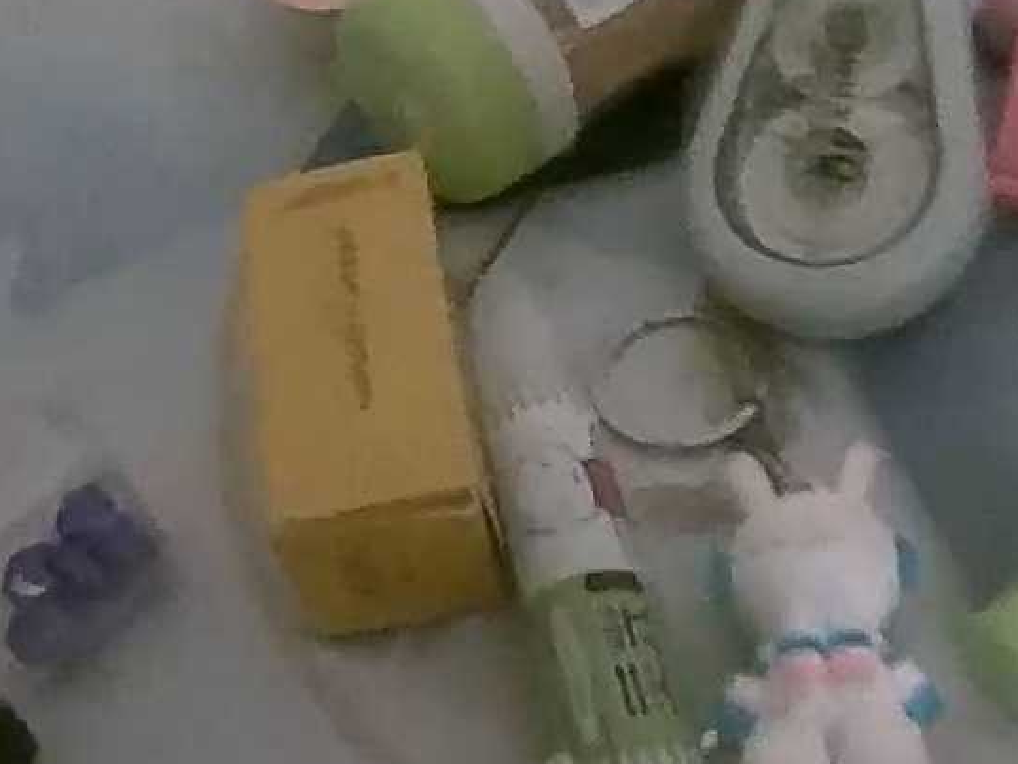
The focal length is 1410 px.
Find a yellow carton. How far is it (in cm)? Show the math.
Position in the image: (363, 431)
Edge pixels: (252, 417), (461, 377)
Size in pixels = √((461 − 252)² + (417 − 377)²) = 213 px
Actual size ≈ 3.1 cm
Depth = focal length × actual size ÷ size in pixels = 1410 × 3.1 ÷ 213 = 20.5 cm
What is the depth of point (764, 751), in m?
0.180
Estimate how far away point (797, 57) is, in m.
0.235
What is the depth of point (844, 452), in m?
0.220
